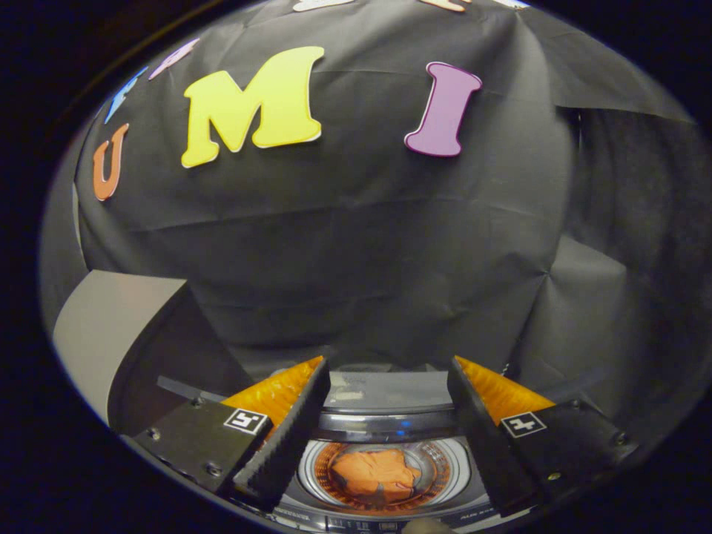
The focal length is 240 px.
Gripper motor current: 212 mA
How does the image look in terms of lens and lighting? Fisheye view with dark edges, fairly dim
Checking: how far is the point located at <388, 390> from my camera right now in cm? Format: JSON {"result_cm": 30.8}
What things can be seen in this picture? Colourful letters, black backdrop, gripper fingers, square markers, round opening with orange material
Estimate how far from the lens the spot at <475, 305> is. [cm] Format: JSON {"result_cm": 62.5}
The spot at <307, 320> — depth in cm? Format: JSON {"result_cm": 75.3}
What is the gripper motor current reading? The gripper motor current is 212 mA.
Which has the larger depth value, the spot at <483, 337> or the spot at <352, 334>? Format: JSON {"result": "spot at <352, 334>"}
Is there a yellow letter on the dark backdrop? Yes, there is a yellow letter M on the dark backdrop.
